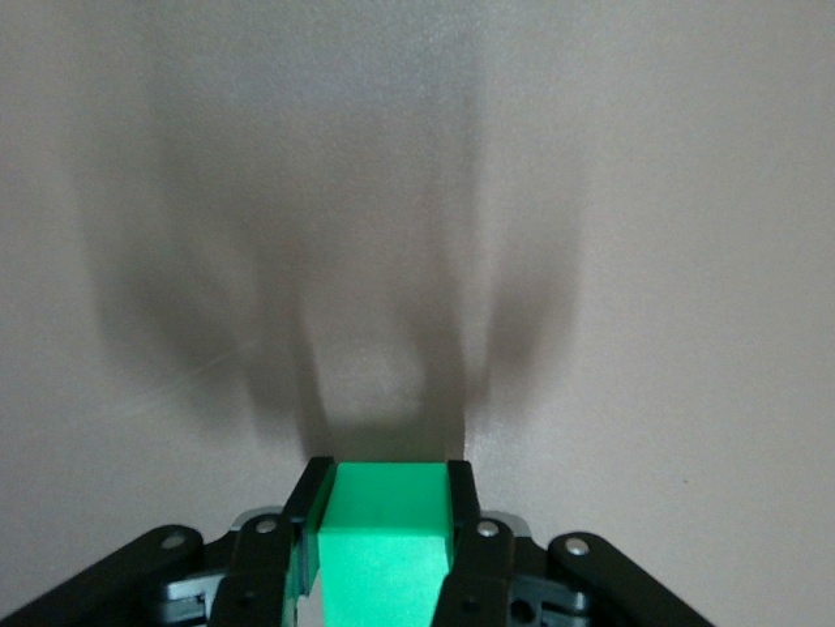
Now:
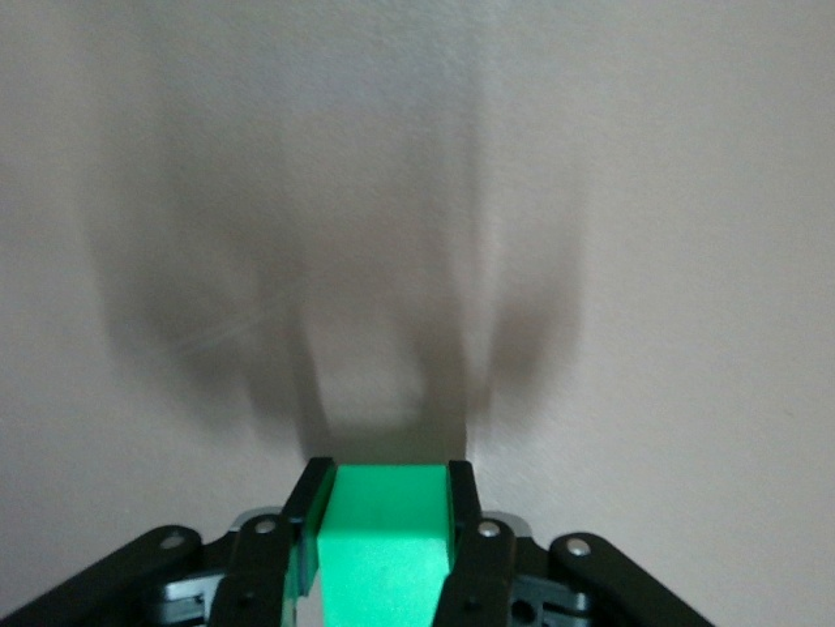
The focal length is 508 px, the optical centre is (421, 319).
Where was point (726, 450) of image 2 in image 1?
[625, 513]
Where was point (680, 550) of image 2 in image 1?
hidden
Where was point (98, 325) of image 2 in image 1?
[17, 396]
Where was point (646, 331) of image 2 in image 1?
[549, 406]
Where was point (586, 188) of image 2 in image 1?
[490, 277]
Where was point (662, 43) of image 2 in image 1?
[558, 147]
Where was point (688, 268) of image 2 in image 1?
[587, 350]
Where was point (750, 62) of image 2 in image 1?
[640, 167]
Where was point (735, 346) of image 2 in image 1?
[632, 421]
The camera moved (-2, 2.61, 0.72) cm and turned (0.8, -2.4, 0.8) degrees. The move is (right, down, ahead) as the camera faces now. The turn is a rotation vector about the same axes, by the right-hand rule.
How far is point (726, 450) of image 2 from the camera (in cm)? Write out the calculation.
Match in image 1: (625, 513)
Lens distortion: small
Without the rotation = (625, 513) rotated by (-0.8, 2.4, -0.8) degrees = (654, 522)
Disparity in x = 654 - 726 = -72 px
Pixels from centre = 654 - 421 = 233 px
Depth = (focal length × move right - pixels from centre × move ahead) / disparity = (508 × (-2) - 233 × 0.72) / (-72) = (-1016 - 167.76) / (-72) = -1183.76 / (-72) = 16.4 cm
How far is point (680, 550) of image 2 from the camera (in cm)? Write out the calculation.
Match in image 1: hidden, so can't triangulate
Depth by eye ≈ 17.2 cm
